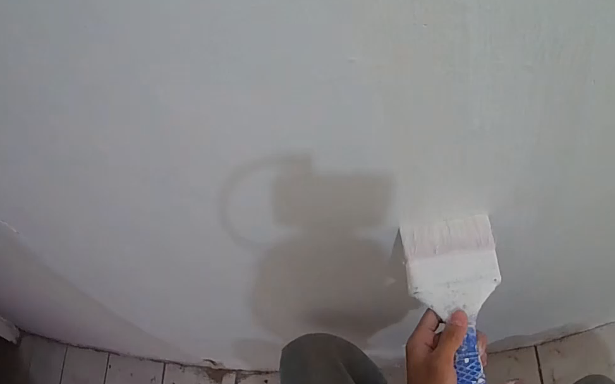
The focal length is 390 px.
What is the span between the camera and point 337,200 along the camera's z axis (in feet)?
1.337

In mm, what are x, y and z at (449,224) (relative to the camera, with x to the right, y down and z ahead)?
(156, 38, 411)

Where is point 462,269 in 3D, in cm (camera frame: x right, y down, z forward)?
(15.6, 8.2, 37.0)

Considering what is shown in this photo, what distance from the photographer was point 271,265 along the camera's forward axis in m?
0.547

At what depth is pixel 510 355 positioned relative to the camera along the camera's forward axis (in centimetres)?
90.9

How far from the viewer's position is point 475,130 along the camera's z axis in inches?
12.27

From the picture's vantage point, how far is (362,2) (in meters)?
0.228

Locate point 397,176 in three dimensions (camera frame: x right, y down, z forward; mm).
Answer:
(87, -15, 368)

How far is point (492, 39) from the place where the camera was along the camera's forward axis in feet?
0.785

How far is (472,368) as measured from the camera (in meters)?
0.315

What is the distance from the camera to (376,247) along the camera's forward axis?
48.7 centimetres

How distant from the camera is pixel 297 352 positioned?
62.0 centimetres
